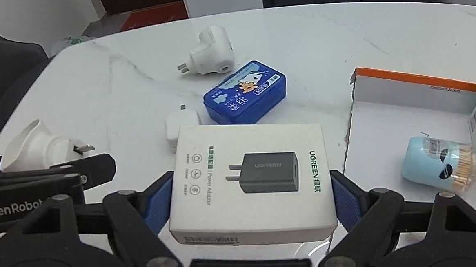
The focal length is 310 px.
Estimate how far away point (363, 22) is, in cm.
47.6
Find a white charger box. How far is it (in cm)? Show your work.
Position in the image: (248, 185)
Endpoints: (173, 186), (330, 183)
Apparent size = √((330 - 173)² + (186 - 183)²) = 157 px
True size ≈ 6.7 cm
Distance = focal length × true size / apparent size = 310 × 6.7 / 157 = 13.2 cm
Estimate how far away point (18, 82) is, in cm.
107.9
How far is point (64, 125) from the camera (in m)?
0.42
